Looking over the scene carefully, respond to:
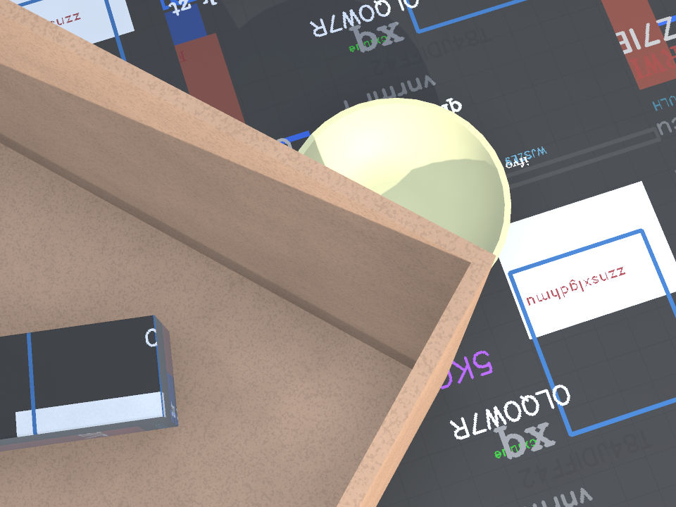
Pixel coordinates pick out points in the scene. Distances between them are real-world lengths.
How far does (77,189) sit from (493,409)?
9.14 inches

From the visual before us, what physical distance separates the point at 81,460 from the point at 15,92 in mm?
182

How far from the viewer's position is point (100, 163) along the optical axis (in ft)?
1.56

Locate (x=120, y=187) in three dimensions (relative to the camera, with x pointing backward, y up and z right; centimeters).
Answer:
(-50.4, 3.0, -9.8)

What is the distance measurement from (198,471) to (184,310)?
0.254 feet

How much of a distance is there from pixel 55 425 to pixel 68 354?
32mm

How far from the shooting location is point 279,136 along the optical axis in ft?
1.86

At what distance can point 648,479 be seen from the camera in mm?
517

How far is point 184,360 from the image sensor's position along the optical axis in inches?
21.06

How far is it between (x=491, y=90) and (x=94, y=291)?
22.3 cm

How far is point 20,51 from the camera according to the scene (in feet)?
1.23

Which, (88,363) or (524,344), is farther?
(524,344)

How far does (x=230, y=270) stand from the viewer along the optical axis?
21.50 inches

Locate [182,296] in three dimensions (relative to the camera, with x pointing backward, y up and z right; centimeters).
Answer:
(-54.3, -2.1, -7.5)

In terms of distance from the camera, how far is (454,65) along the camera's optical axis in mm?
575

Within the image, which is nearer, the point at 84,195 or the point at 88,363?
the point at 88,363

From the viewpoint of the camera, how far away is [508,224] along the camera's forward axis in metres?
0.52

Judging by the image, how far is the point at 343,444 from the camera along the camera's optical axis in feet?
1.71

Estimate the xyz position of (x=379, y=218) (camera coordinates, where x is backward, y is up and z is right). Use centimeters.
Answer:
(-32.8, 1.0, 1.2)

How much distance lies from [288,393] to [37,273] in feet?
0.45

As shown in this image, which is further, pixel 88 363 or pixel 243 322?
pixel 243 322
